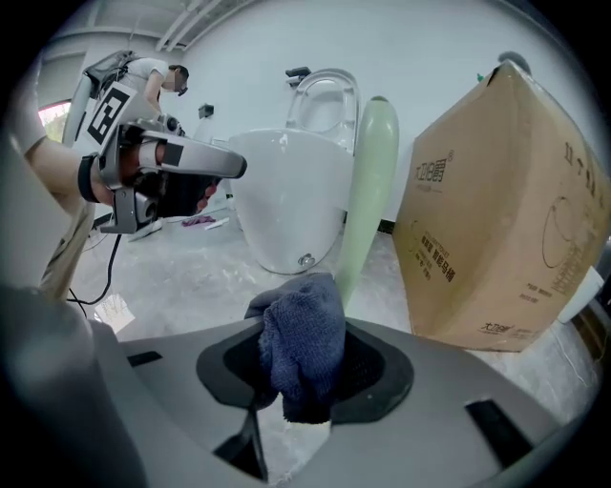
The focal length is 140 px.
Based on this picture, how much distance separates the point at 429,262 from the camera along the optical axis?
13.71 inches

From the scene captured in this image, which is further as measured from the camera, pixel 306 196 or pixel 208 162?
pixel 306 196

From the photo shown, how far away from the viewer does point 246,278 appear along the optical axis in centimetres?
46.8

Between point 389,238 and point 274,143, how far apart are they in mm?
894

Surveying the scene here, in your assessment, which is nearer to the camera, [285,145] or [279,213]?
[285,145]

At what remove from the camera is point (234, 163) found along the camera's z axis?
11.9 centimetres

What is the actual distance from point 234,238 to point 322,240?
49.3 centimetres

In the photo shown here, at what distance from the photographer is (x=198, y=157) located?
0.097m

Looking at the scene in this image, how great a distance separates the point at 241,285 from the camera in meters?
0.439

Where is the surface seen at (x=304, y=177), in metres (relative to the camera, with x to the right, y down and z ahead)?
(-0.006, -0.158, 0.325)

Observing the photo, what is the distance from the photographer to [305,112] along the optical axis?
61.9cm

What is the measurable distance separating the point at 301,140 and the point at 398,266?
2.107 ft

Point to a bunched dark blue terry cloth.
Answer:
(301,348)

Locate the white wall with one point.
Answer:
[239, 38]

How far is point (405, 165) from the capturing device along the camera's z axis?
2.424 ft

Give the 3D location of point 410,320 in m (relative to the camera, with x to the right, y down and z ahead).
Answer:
(0.310, 0.230, 0.348)

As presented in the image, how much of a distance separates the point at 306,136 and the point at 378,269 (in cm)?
55.1

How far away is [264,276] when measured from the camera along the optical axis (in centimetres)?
48.8
